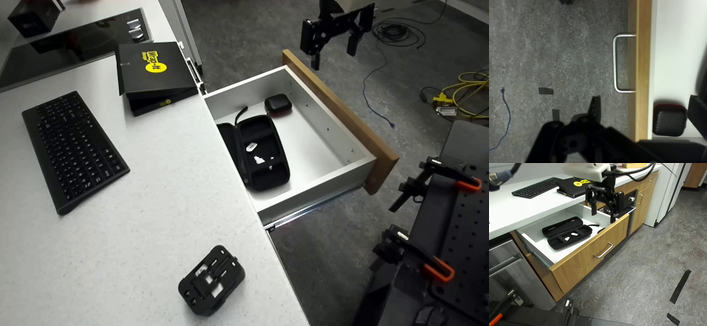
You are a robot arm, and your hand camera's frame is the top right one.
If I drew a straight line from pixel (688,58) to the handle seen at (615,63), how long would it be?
Roughly 5.9 inches
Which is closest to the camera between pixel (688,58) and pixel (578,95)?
Pixel (688,58)
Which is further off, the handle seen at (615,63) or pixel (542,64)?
Pixel (542,64)
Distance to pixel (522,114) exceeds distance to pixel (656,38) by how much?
Roughly 35.7 inches
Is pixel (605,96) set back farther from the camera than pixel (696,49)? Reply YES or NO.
YES
